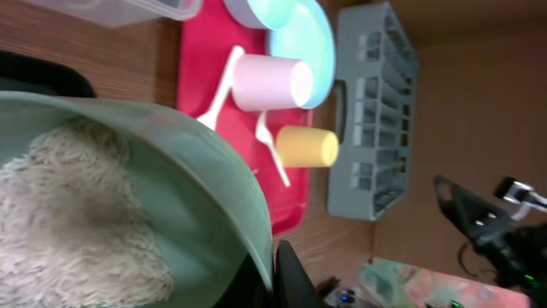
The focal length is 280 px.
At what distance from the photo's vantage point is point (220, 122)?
1.154ft

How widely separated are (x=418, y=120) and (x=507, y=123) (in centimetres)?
24.9

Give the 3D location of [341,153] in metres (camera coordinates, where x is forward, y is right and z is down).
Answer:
(0.641, 0.156, -0.003)

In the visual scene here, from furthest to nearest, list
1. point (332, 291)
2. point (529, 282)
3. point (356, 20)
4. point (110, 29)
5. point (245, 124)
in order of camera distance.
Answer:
1. point (332, 291)
2. point (356, 20)
3. point (529, 282)
4. point (245, 124)
5. point (110, 29)

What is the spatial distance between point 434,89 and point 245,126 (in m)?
0.85

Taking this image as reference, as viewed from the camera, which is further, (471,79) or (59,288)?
(471,79)

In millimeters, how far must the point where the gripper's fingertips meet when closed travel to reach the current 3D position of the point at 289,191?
408

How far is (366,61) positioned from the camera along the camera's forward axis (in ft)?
1.98

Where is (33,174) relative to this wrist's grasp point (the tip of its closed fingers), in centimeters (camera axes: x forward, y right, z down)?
(1.2, -9.2, -2.6)

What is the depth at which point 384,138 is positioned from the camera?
0.86m

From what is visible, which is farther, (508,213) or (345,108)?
(345,108)

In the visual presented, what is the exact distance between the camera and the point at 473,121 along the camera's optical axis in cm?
89.7

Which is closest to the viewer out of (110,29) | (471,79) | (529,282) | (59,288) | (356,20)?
(59,288)

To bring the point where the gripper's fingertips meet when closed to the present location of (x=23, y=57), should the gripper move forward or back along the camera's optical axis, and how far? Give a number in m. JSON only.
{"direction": "forward", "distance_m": 0.069}

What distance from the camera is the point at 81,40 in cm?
22.4

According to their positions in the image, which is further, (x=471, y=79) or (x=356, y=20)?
(x=471, y=79)

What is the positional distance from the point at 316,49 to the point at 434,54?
2.235 ft

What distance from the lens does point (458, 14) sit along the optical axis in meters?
0.78

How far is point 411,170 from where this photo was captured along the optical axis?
3.272 ft

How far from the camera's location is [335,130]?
2.154 feet

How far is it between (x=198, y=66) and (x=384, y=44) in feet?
1.58

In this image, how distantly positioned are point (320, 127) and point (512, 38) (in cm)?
75.2

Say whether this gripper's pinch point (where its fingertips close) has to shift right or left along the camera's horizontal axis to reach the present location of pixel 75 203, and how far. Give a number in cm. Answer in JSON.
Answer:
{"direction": "left", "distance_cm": 8.5}

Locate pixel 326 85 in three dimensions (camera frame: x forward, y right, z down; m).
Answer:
(0.519, 0.098, -0.131)

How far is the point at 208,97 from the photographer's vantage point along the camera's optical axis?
1.095ft

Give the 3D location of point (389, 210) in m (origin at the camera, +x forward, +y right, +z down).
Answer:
(1.038, 0.433, 0.206)

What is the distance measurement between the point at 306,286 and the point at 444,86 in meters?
1.09
